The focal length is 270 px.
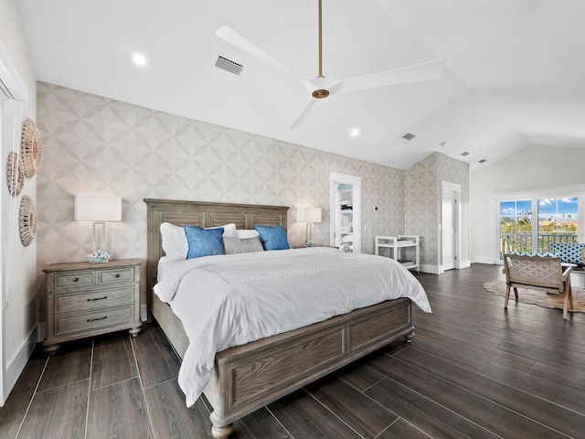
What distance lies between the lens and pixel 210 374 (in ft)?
4.86

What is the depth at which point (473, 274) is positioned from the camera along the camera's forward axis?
19.9ft

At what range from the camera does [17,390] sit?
6.25ft

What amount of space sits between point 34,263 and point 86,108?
68.9 inches

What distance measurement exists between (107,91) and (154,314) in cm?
262

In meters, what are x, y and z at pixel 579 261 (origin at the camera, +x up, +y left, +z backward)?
(-0.72, -4.96, -4.64)

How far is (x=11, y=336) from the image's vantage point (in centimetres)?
201

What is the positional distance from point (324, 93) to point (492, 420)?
2.51 meters

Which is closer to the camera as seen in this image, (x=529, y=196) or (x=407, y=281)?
(x=407, y=281)

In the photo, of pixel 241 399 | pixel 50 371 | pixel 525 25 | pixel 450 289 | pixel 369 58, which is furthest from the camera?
pixel 450 289

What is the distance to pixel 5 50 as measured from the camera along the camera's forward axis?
1.71 m

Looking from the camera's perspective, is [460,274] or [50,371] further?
[460,274]

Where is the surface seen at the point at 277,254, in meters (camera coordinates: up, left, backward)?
(-0.39, 0.17, -2.96)

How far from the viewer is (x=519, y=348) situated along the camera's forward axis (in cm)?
252

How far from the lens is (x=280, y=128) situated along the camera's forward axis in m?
4.27

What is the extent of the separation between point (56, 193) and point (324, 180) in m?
3.97

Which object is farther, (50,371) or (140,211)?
(140,211)

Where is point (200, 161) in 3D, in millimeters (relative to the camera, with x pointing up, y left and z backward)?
(817, 1293, -3791)

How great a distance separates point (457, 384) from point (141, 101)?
4.26m

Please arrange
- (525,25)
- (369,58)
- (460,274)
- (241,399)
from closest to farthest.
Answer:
(241,399)
(525,25)
(369,58)
(460,274)

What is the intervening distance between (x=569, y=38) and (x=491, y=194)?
5.97m

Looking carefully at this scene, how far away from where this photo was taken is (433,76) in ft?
7.20

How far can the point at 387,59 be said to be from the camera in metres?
3.29
